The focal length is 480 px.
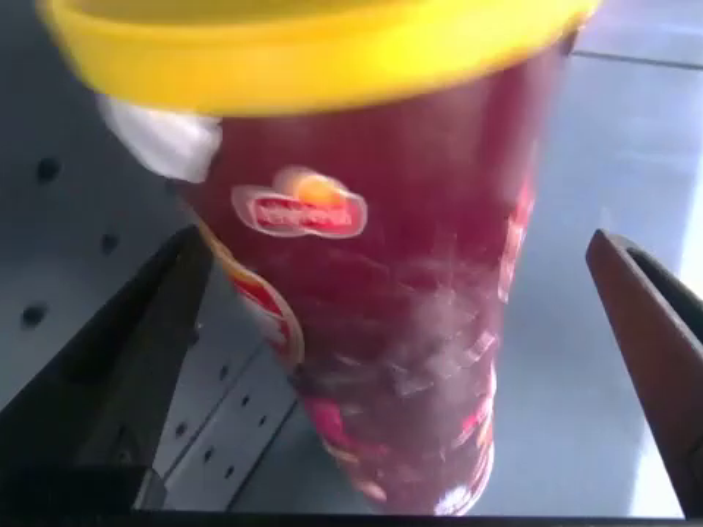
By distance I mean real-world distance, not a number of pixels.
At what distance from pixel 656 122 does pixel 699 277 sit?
0.471 feet

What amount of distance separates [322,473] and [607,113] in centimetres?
31.8

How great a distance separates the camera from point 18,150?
0.094 m

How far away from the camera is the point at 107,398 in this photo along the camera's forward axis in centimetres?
7.7

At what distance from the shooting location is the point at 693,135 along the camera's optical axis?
328 mm

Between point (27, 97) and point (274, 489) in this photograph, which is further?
point (274, 489)

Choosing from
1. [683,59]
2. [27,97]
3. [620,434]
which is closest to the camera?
[27,97]

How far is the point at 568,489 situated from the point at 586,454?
1.8 centimetres

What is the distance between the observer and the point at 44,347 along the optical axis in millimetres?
112

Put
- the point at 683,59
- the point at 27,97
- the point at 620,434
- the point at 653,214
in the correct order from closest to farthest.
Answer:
the point at 27,97, the point at 620,434, the point at 653,214, the point at 683,59

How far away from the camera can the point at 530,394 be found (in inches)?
8.72

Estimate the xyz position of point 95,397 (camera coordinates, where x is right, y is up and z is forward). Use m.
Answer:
(-0.041, -0.021, 0.076)

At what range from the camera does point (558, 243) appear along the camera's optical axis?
0.276 metres

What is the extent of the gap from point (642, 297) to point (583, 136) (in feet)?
0.898

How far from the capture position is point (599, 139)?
0.332 meters

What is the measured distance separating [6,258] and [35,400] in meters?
0.039

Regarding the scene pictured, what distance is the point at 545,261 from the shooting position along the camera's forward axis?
0.880 feet

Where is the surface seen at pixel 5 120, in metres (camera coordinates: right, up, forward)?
(-0.065, 0.027, 0.091)

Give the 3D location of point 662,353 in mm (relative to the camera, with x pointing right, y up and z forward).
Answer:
(61, -18, 92)

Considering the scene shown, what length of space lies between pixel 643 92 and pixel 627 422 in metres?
0.274

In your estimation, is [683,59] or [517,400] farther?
[683,59]

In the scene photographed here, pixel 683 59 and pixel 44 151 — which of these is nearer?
pixel 44 151

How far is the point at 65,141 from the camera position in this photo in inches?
3.99
